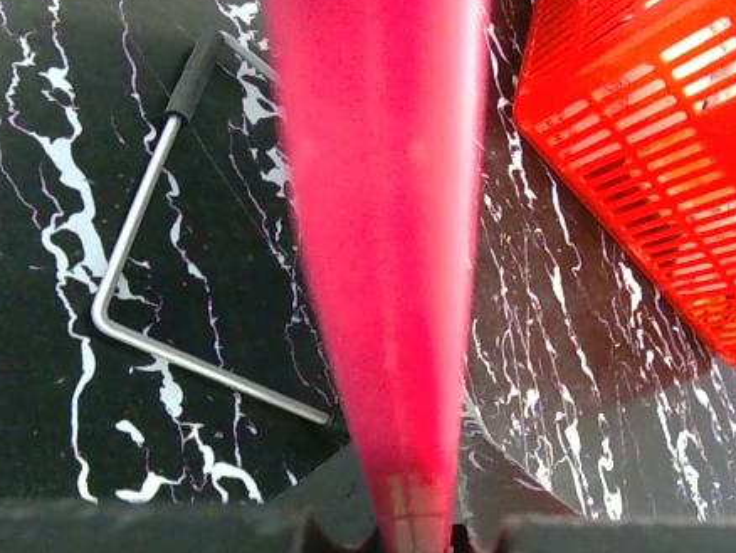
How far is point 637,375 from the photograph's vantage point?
1.651 ft

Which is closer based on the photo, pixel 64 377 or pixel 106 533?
pixel 106 533

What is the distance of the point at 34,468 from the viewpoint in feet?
0.68

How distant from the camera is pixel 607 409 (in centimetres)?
45.4

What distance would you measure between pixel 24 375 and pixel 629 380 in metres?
0.42

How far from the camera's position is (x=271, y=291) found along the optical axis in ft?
0.95

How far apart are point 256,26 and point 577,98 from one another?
22.0 cm

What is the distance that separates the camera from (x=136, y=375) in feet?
0.79

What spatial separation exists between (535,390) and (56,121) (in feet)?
0.96

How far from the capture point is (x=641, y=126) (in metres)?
0.44

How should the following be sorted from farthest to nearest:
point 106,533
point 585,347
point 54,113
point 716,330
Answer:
1. point 716,330
2. point 585,347
3. point 54,113
4. point 106,533

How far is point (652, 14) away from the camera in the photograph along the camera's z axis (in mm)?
386

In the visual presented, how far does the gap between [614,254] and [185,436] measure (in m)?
0.41

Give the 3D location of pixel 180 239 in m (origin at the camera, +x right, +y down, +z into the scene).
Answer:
(-0.073, -0.014, 0.269)

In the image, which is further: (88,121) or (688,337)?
(688,337)

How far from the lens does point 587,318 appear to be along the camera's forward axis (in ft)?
1.56

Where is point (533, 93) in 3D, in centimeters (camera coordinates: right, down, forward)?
(11.8, -13.0, 46.4)

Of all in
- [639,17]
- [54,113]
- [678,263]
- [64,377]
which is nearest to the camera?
[64,377]

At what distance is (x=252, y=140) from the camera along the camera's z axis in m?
0.31

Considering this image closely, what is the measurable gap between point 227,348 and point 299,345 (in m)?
0.04

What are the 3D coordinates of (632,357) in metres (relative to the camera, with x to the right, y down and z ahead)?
(0.213, 0.065, 0.506)

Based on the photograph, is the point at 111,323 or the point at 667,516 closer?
the point at 111,323

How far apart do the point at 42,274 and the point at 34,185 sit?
0.03m
